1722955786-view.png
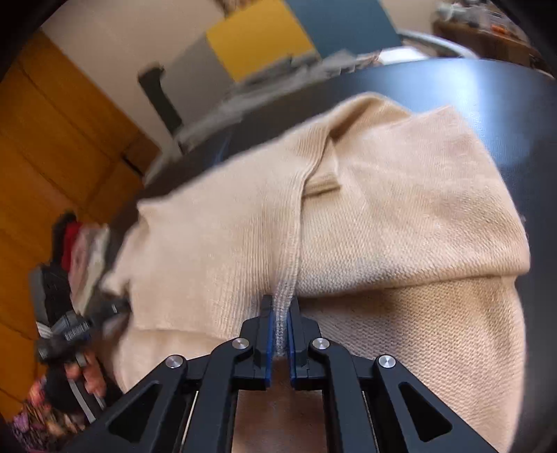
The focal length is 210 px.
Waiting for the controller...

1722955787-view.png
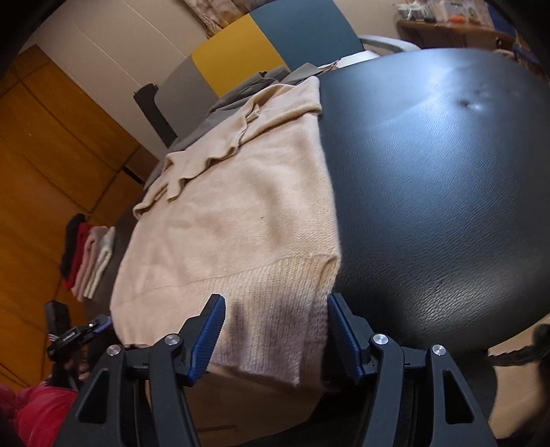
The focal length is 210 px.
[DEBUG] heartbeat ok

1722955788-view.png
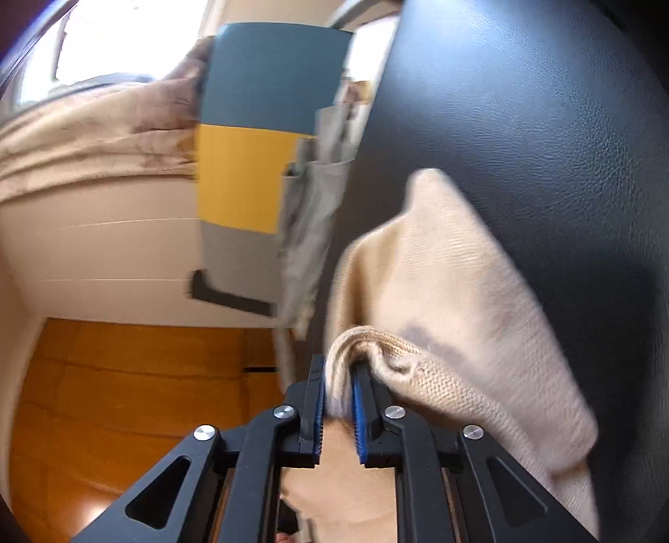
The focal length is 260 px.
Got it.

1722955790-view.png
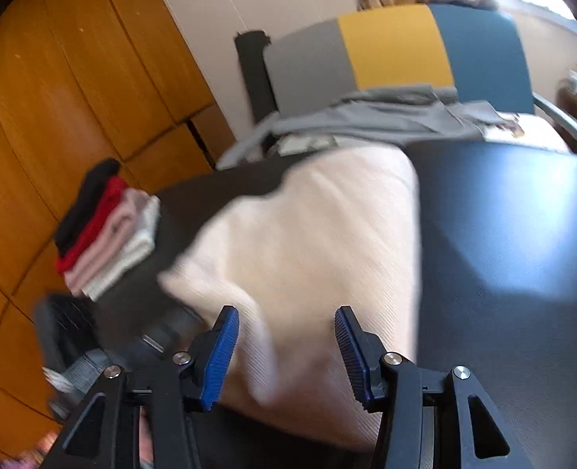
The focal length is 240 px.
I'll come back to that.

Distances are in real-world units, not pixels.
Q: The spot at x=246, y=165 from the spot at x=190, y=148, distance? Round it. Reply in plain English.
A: The spot at x=246, y=165 and the spot at x=190, y=148 sit about 78 cm from each other.
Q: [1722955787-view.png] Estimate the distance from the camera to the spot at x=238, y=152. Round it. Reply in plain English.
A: Relative to the camera, the spot at x=238, y=152 sits at a depth of 31 cm.
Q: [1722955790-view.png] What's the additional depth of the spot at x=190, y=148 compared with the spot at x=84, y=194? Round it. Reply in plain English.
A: The distance from the camera to the spot at x=190, y=148 exceeds that to the spot at x=84, y=194 by 79 cm.
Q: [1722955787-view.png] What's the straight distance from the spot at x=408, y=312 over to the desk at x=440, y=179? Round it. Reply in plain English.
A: A straight line from the spot at x=408, y=312 to the desk at x=440, y=179 would be 11 cm long.
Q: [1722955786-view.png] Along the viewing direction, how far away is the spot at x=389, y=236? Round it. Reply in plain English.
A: The spot at x=389, y=236 lies at roughly 10 cm from the camera.
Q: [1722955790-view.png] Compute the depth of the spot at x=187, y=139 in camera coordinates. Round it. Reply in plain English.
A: In camera coordinates, the spot at x=187, y=139 has a depth of 115 cm.
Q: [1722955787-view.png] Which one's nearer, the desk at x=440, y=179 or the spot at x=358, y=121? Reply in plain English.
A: Of the desk at x=440, y=179 and the spot at x=358, y=121, the lower depth value goes to the desk at x=440, y=179.
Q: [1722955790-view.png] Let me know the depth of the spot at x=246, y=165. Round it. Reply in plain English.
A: Along the camera's viewing axis, the spot at x=246, y=165 is 58 cm out.
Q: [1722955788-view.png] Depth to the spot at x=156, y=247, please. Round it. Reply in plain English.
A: The camera is separated from the spot at x=156, y=247 by 110 cm.
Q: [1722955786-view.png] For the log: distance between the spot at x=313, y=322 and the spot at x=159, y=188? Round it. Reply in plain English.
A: Taking depth into account, the spot at x=313, y=322 and the spot at x=159, y=188 are 51 cm apart.
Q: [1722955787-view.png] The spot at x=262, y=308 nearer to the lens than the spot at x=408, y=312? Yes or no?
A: no
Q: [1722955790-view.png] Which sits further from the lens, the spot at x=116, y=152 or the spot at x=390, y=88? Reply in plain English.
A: Of the spot at x=390, y=88 and the spot at x=116, y=152, the one with the larger depth is the spot at x=116, y=152.
